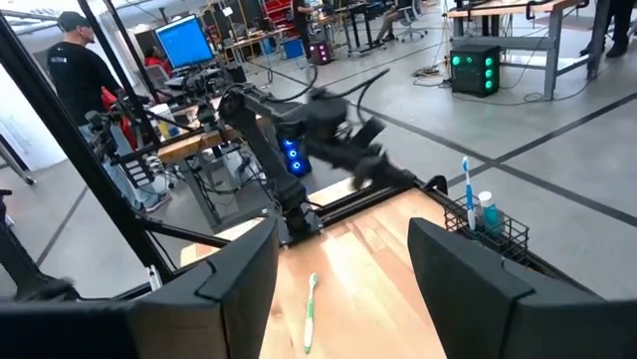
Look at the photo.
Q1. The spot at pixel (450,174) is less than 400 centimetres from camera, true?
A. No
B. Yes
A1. B

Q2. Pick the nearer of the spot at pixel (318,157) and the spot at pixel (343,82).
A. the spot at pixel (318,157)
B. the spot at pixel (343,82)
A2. A

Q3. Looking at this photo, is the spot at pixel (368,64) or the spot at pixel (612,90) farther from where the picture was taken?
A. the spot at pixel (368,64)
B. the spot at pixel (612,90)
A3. A

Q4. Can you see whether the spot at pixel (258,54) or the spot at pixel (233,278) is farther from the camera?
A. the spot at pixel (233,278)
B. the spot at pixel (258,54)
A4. B

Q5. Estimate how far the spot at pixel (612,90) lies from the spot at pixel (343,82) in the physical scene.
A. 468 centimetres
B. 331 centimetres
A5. B

